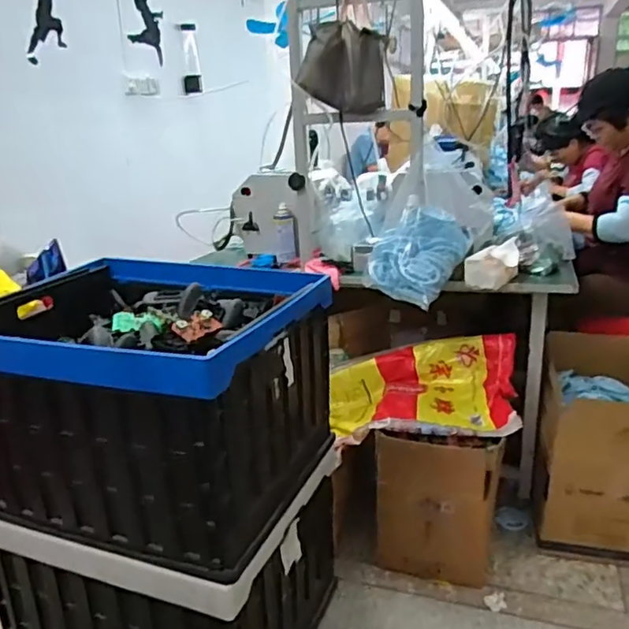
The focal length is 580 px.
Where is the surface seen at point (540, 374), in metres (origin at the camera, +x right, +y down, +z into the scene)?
(0.624, 0.167, 1.613)

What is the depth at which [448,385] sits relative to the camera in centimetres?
162.4

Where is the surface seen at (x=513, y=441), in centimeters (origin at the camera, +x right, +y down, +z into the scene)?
(57.2, 36.4, 167.7)

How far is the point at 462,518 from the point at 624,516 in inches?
17.52

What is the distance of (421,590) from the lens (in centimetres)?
150.2

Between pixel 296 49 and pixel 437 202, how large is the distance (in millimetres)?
544

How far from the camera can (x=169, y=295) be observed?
1236 mm

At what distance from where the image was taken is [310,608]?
137.8 centimetres

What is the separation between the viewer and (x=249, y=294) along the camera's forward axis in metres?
1.30

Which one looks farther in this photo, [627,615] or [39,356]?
[627,615]

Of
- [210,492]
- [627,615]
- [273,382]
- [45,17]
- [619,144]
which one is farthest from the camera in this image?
[45,17]

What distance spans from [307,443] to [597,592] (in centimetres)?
83.8

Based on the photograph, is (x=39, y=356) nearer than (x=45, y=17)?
Yes

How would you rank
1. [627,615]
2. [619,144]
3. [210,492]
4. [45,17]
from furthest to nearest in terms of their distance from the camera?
1. [45,17]
2. [619,144]
3. [627,615]
4. [210,492]

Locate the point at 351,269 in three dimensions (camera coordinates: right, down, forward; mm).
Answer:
(108, -131, 1682)

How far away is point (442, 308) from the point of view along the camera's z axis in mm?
2563

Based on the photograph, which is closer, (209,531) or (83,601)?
(209,531)

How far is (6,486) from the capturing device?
116.8cm

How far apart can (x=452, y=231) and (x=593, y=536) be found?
0.88m

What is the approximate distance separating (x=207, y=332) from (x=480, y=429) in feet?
2.52

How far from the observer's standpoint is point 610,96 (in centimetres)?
163.8

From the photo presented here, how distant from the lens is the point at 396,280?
147.1 centimetres

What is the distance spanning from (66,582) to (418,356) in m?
1.03
